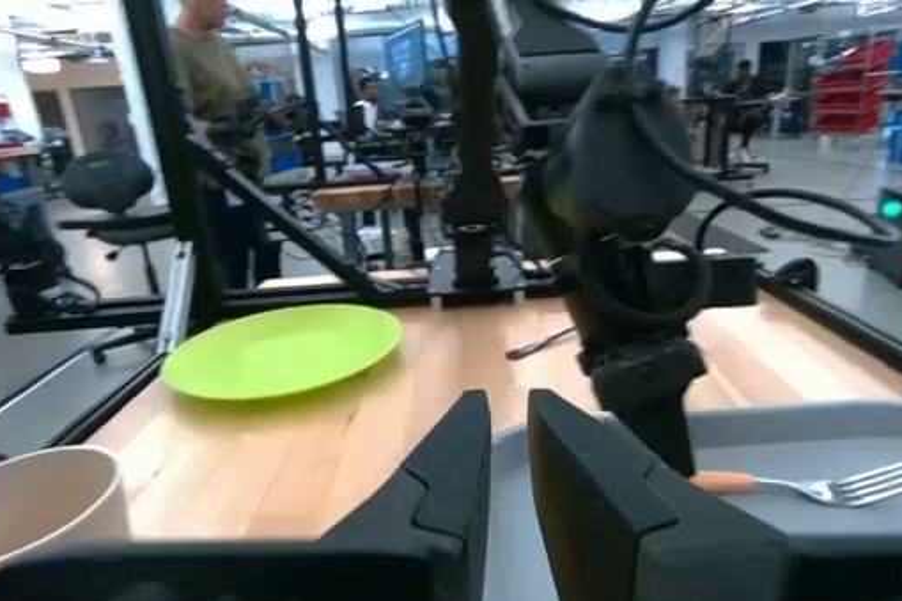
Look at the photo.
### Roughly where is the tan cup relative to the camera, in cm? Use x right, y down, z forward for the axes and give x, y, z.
(-19.2, 8.6, 26.2)

